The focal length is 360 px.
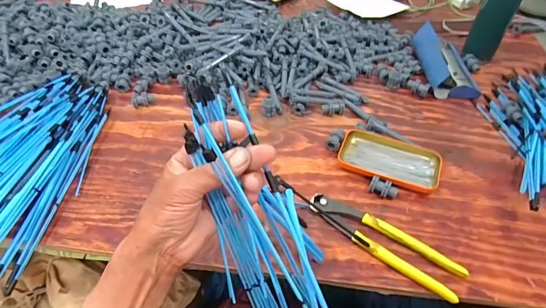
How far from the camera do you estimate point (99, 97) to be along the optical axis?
0.630 metres

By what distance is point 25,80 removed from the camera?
26.71 inches

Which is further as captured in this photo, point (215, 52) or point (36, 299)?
point (36, 299)

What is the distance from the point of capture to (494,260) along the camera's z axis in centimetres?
45.4

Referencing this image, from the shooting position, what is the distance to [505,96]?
2.189ft

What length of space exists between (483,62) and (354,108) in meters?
0.322

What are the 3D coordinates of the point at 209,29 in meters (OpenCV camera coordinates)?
(-0.139, -0.272, 0.785)

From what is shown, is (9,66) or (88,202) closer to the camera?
(88,202)

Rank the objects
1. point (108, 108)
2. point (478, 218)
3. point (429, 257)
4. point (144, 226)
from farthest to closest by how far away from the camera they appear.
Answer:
point (108, 108) > point (478, 218) > point (429, 257) > point (144, 226)

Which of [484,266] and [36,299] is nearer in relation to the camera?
[484,266]

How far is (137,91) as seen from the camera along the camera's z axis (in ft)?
2.164

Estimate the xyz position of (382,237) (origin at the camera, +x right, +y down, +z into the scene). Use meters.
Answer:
(0.143, 0.109, 0.470)

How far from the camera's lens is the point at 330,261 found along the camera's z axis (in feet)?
1.495

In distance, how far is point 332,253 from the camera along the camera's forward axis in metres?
0.458

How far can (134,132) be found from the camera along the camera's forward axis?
60.7cm

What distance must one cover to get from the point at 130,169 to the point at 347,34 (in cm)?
50.9

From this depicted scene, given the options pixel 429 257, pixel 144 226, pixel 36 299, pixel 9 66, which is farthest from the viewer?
pixel 36 299

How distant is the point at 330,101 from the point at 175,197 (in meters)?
0.413

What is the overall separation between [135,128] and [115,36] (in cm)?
25.7

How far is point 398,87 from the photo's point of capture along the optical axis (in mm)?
680

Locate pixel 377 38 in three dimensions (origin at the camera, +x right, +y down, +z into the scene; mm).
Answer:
(223, -248, 770)

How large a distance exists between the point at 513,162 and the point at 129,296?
1.866 ft

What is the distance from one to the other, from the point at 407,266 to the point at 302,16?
0.608 meters
